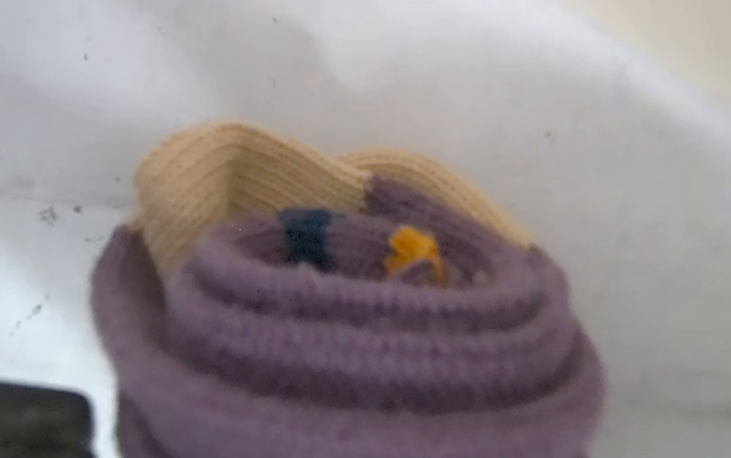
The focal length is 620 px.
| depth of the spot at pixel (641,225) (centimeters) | 9 |
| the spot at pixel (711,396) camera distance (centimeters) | 9 |
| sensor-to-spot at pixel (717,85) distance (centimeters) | 9 |
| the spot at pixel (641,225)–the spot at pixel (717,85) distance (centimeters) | 2 |
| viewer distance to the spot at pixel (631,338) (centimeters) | 9 |
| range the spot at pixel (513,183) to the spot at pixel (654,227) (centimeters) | 2 |
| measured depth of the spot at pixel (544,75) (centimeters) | 9 |
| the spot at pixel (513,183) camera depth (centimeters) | 10 |
